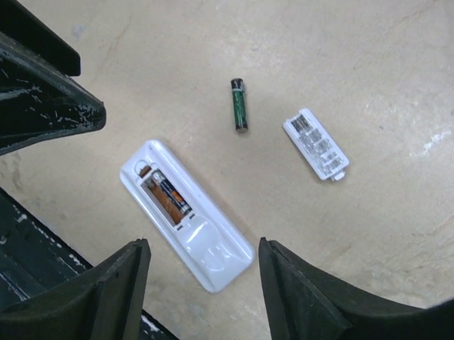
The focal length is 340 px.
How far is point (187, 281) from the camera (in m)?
0.277
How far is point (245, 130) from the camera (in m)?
0.275
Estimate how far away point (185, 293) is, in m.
0.277
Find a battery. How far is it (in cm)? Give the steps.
Location: (237, 82)
Endpoints: (236, 78), (242, 132)
Span in pixels = √((242 - 236)² + (132 - 78)²) = 54 px
Real span ≈ 4.4 cm
Depth = focal length · real span / span in pixels = 340 · 4.4 / 54 = 27.7 cm
